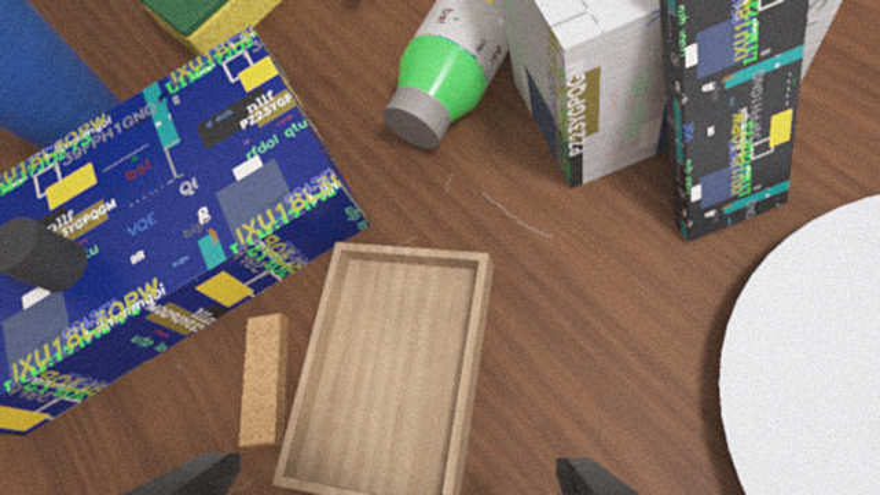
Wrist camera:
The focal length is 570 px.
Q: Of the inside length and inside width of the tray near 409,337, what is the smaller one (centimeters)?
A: 6
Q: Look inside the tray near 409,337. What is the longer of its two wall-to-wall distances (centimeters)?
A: 10
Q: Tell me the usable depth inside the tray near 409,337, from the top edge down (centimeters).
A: 1
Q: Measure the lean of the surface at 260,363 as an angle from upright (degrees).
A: 90
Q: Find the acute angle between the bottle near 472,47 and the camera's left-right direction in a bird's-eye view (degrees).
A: 62
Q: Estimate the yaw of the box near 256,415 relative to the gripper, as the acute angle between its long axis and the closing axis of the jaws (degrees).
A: 85
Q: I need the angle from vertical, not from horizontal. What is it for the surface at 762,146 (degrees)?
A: 21
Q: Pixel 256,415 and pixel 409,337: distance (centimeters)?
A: 7
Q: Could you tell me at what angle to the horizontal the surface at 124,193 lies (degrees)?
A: 0
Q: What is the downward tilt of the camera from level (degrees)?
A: 62
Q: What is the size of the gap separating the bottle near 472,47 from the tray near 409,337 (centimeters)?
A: 5
